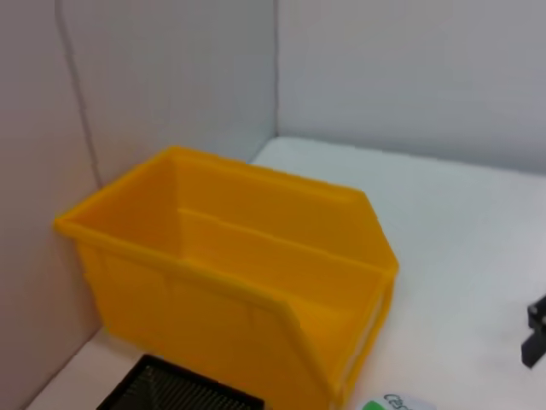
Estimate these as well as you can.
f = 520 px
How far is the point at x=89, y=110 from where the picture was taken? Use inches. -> It's about 15.3in away.
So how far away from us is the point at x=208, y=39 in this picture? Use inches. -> 21.0in, roughly.
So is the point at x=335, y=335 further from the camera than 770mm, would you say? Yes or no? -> No.
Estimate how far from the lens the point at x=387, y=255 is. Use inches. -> The camera is 15.9in from the point at x=387, y=255.
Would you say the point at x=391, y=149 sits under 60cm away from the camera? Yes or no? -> No.
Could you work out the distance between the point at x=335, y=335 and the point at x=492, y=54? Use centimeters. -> The distance is about 41.1cm.
